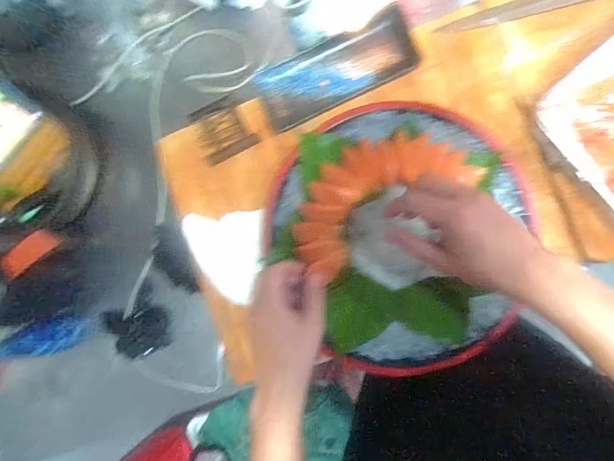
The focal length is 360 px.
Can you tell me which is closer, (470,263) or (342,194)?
(470,263)

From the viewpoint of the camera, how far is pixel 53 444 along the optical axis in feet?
2.631

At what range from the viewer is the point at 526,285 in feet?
0.908

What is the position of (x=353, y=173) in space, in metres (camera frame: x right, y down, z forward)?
(0.054, -0.065, 0.416)

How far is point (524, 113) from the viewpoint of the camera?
1.429 ft

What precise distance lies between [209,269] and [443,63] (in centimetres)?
41.8

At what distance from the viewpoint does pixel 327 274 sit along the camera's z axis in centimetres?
42.0

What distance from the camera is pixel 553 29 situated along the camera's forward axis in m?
0.424

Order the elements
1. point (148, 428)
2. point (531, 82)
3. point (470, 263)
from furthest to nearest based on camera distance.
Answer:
1. point (148, 428)
2. point (531, 82)
3. point (470, 263)

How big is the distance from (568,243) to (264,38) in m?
0.525

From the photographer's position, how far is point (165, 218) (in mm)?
605

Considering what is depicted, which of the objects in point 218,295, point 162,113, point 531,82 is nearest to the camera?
point 531,82

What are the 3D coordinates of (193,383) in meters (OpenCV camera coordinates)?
(-0.194, 0.264, 0.650)

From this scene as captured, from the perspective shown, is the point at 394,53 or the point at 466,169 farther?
the point at 394,53

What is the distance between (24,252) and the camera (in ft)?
1.753

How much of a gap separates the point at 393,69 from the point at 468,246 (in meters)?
0.283

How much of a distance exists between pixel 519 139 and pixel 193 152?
0.443m

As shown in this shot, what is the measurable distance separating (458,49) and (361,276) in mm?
316

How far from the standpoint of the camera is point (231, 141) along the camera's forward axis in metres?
0.532

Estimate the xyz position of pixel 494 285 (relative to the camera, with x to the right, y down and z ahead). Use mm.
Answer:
(157, 46, 291)

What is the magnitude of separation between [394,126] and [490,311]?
0.791 feet

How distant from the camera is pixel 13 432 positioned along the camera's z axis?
0.722m

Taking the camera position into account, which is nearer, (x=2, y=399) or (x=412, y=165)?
(x=412, y=165)
